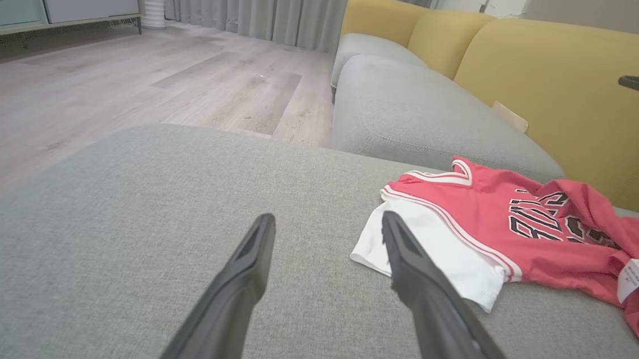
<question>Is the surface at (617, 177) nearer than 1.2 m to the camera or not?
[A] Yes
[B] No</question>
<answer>A</answer>
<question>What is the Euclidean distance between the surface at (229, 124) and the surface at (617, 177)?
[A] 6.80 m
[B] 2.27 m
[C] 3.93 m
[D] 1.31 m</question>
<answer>D</answer>
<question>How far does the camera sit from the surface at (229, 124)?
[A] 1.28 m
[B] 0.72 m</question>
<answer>A</answer>
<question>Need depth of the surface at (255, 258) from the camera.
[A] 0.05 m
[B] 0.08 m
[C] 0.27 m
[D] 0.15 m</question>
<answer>B</answer>
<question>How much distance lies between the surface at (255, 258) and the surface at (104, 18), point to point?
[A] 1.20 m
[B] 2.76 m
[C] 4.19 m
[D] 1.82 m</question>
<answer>B</answer>
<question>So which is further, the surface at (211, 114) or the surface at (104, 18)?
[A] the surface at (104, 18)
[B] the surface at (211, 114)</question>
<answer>A</answer>
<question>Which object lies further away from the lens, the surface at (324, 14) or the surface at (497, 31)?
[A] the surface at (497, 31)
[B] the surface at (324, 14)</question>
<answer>B</answer>
